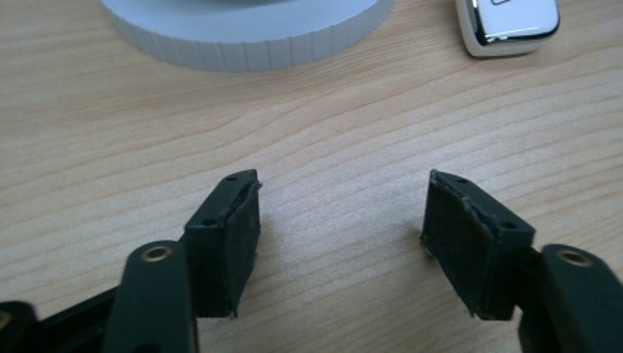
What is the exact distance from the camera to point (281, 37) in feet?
0.453

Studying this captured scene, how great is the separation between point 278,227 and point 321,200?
0.018 metres

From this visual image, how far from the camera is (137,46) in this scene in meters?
0.154

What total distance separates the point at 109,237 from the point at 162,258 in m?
0.059

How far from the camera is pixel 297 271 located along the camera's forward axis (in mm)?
102

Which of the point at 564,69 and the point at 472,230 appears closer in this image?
the point at 472,230

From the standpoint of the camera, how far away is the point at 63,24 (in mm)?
165

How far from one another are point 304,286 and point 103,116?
109 millimetres

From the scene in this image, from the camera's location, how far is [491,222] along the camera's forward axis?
0.067m

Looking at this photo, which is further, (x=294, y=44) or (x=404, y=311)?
(x=294, y=44)

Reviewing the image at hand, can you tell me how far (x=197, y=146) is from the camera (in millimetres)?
126

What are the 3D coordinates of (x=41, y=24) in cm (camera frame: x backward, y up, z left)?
(-16.5, 8.0, 14.1)

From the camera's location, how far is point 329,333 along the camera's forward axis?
0.092m

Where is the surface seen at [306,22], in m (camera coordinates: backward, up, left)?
(-0.144, 0.070, 0.002)

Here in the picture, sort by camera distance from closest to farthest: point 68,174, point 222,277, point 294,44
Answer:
point 222,277 → point 68,174 → point 294,44

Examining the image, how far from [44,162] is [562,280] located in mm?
163

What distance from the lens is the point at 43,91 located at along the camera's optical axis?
0.141m

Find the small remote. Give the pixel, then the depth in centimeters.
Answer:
(507,25), 13.9 centimeters
